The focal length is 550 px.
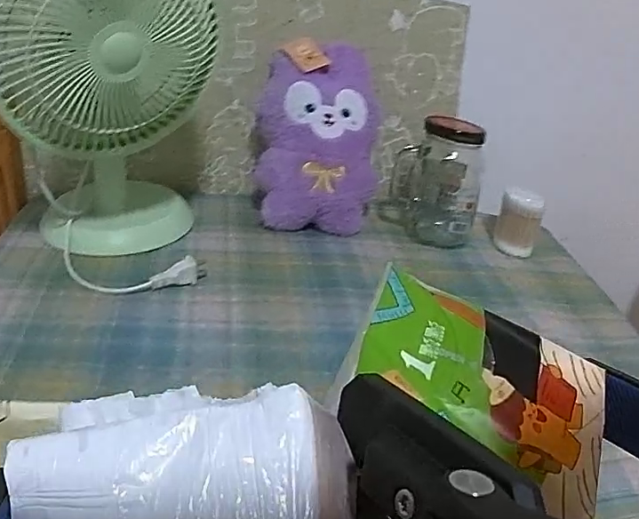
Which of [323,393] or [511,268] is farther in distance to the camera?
[511,268]

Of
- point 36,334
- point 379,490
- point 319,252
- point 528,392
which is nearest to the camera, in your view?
point 379,490

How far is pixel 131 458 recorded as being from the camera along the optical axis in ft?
0.288

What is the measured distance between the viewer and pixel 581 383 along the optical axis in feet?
0.442

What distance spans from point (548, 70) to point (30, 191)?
716mm

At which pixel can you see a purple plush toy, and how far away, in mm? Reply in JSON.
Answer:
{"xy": [315, 141], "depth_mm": 583}

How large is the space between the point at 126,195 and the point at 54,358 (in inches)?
10.96

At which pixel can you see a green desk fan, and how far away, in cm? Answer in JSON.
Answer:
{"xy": [103, 89], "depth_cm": 40.8}

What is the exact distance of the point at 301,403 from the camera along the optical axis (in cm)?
9.5

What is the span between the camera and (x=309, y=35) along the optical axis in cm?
62.0

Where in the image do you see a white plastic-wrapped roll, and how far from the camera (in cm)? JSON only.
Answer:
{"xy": [170, 499], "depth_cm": 8.4}

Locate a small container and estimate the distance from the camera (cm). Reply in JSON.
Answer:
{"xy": [517, 221], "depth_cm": 63.7}

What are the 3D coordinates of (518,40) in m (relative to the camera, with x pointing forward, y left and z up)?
(0.657, -0.278, 0.291)

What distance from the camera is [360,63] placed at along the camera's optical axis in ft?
2.038

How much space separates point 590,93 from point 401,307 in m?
0.726

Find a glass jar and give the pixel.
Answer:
[446,183]

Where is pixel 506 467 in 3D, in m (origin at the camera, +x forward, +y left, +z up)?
(0.082, -0.032, -0.032)

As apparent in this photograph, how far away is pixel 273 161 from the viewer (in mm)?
596

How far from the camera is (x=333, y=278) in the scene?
0.535 m

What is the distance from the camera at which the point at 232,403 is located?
96 millimetres

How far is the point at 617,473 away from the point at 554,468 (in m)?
0.311

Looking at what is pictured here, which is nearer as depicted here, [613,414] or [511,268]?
[613,414]
